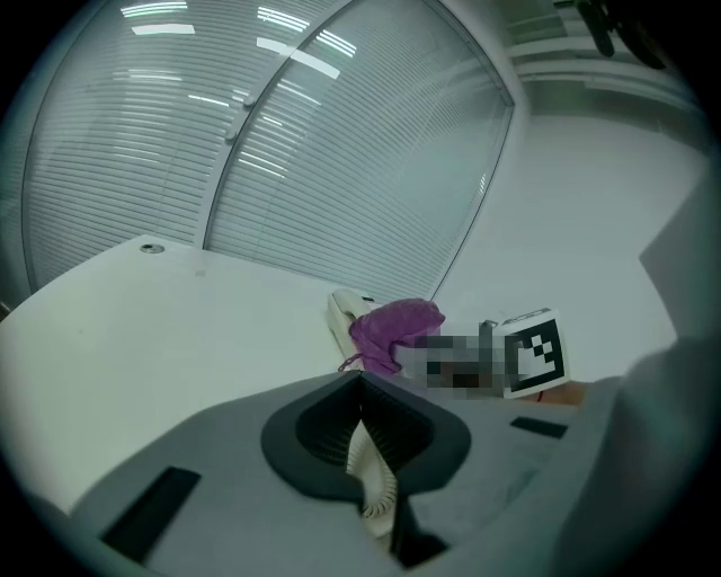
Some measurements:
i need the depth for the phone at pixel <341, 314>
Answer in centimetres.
around 31.8 centimetres

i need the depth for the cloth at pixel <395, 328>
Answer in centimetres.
around 22.4 centimetres

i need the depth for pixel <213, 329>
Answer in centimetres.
around 21.6 centimetres

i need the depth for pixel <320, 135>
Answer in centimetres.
around 41.3 centimetres

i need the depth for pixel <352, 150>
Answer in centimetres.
around 47.2 centimetres

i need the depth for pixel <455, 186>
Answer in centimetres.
around 71.3 centimetres

